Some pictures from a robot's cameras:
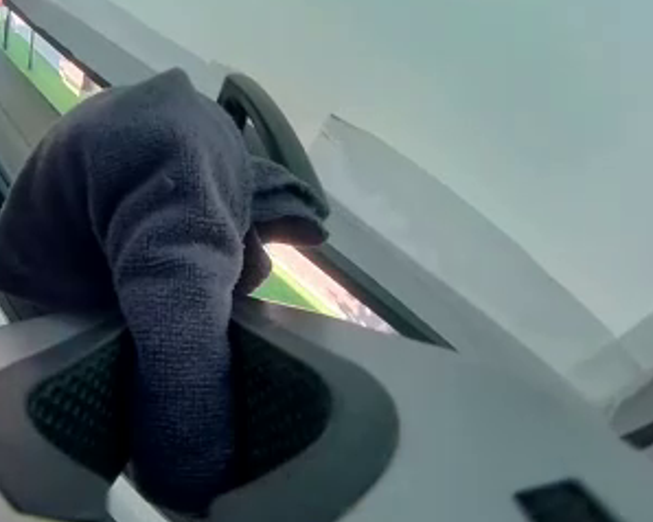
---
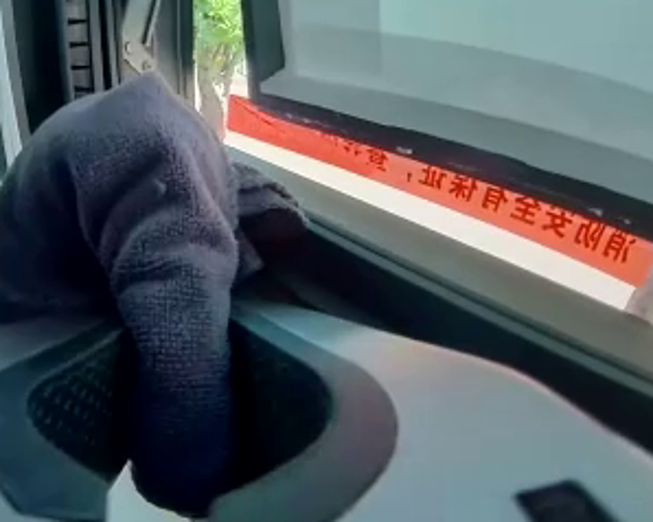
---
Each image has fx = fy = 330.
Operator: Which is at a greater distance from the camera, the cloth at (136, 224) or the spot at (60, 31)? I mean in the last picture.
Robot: The spot at (60, 31)
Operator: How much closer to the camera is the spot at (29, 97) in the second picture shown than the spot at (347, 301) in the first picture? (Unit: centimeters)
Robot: 11.8 cm
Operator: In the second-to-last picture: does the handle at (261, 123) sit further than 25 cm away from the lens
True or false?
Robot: False
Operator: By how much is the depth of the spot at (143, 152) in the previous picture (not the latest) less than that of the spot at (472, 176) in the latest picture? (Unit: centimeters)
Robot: 13.8 cm
